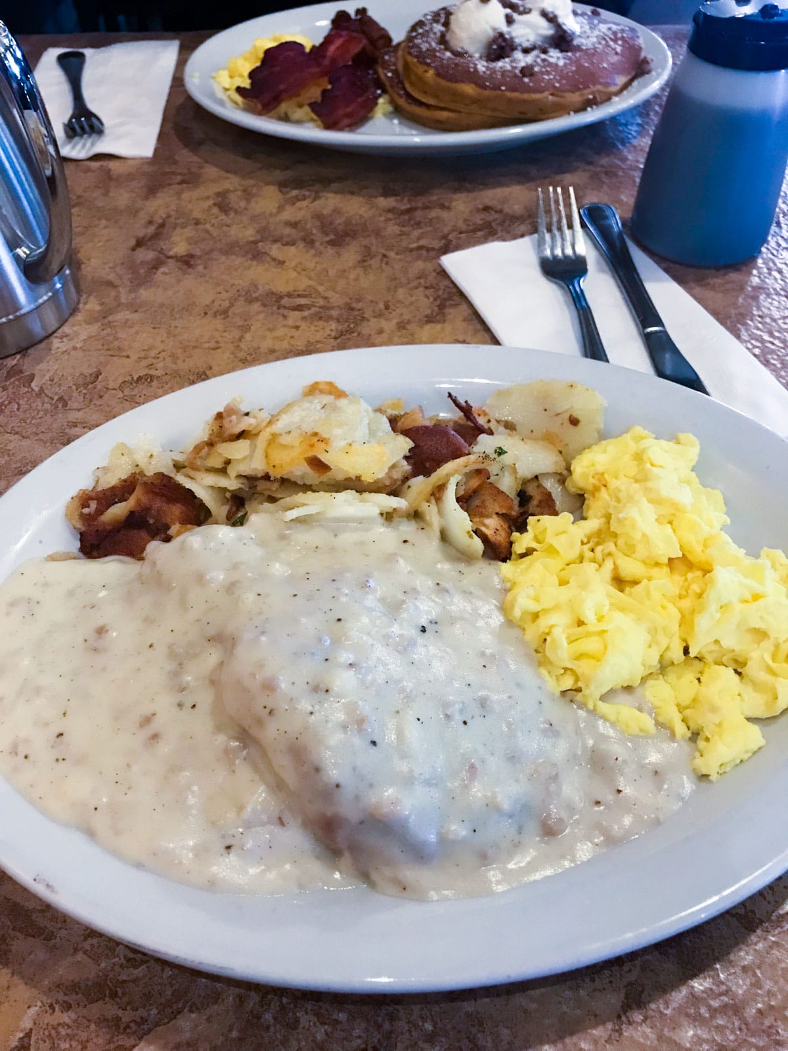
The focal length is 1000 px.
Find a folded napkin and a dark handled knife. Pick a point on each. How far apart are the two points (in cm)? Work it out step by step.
Folded napkin: pixel (113, 96), depth ≈ 72.5 cm
Dark handled knife: pixel (639, 297), depth ≈ 53.2 cm
Offset in the image plane ≈ 38.6 cm
Depth offset = 72.5 − 53.2 = 19.3 cm
Straight-line distance = √(offset in the image plane² + depth offset²) = √(38.6² + 19.3²) = 43.2 cm
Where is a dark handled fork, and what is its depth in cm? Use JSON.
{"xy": [569, 264], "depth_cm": 55.9}
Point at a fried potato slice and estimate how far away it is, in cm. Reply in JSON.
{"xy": [551, 413], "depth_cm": 44.8}
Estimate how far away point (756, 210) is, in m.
0.547
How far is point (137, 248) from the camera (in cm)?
61.3
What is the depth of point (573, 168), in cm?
66.7
